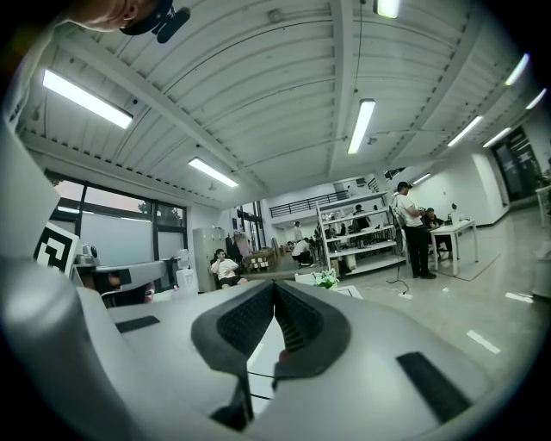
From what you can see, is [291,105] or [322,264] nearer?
[291,105]

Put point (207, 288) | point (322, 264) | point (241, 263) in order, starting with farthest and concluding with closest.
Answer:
point (241, 263), point (322, 264), point (207, 288)

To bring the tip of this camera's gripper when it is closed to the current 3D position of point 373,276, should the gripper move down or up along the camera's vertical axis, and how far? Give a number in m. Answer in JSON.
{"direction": "down", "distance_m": 1.247}

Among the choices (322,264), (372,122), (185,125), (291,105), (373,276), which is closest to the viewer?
(185,125)

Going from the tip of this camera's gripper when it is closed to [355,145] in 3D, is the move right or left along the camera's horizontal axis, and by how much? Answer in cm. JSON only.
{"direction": "right", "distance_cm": 137.7}

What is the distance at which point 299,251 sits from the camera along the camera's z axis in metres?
3.982

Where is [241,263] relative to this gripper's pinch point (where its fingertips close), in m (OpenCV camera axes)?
(-1.249, 1.587, 4.365)

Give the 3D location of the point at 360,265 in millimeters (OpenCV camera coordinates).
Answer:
(2058, 1173, 2750)

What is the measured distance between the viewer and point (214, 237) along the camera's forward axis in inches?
133.02

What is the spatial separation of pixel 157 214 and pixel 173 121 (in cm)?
251.1

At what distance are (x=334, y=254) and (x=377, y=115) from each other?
2.920m

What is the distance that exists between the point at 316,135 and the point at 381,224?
2588mm

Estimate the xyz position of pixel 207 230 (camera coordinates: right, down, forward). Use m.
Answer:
(-1.819, 0.330, 3.172)

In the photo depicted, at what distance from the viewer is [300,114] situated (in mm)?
1567

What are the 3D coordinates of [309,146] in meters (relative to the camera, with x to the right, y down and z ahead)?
(0.636, -1.359, 2.263)

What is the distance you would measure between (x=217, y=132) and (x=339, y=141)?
204.2cm

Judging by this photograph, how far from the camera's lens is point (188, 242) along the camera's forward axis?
3119 mm

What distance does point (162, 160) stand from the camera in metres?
1.784

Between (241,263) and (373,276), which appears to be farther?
(241,263)

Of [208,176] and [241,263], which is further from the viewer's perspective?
[241,263]

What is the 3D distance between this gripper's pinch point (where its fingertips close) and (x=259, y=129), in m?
2.195

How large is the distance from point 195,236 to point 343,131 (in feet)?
13.422

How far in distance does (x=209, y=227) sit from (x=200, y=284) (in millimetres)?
1518

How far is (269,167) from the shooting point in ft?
9.535

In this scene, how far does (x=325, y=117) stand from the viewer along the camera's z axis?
65.09 inches

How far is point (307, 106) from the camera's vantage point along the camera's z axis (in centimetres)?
143.9

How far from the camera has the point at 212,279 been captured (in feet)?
9.426
